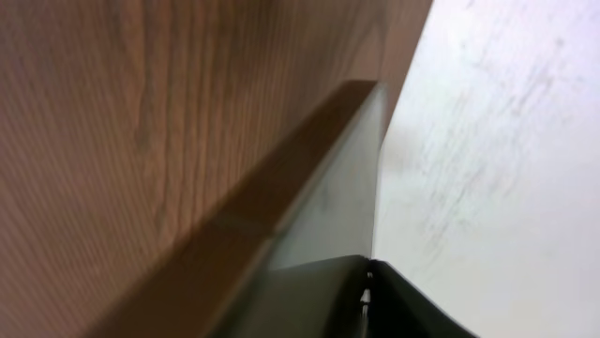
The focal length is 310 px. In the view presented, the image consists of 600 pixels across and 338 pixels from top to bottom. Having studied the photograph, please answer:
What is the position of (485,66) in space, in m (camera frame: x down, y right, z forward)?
(-0.114, 0.202, 0.333)

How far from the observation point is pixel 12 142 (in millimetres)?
175

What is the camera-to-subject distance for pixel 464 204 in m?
0.406

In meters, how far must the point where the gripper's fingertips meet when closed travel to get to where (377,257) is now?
0.523

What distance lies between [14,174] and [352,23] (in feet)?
0.949

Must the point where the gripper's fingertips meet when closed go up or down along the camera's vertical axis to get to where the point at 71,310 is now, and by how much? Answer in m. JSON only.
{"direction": "down", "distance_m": 0.093}

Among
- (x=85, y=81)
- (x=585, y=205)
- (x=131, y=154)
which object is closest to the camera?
(x=85, y=81)

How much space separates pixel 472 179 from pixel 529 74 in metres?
0.136

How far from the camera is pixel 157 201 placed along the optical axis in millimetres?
265

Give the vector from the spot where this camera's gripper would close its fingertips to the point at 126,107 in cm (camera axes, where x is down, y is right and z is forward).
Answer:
(-7.6, -11.8, 10.9)

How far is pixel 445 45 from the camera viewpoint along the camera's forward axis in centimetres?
35.8

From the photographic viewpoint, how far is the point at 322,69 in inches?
11.89

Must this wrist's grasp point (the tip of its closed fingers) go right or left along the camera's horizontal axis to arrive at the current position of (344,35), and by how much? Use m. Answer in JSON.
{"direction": "right", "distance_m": 0.042}

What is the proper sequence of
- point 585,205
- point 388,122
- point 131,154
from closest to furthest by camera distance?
point 131,154 → point 585,205 → point 388,122

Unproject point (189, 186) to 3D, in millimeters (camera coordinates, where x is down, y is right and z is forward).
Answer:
(15, -103, 279)

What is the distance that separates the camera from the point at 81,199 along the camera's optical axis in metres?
0.220

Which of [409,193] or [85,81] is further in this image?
[409,193]

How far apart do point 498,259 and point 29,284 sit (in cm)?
49.5

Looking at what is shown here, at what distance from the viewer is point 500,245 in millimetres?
387

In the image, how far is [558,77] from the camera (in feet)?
0.950

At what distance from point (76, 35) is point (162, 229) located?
7.02 inches

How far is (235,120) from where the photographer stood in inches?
10.62

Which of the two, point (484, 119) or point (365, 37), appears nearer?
point (365, 37)

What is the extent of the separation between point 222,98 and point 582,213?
0.373 metres

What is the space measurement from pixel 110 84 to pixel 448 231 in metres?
0.438

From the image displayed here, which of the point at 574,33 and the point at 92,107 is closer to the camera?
the point at 92,107

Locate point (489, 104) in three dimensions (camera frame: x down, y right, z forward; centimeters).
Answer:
(-7.4, 21.2, 34.3)
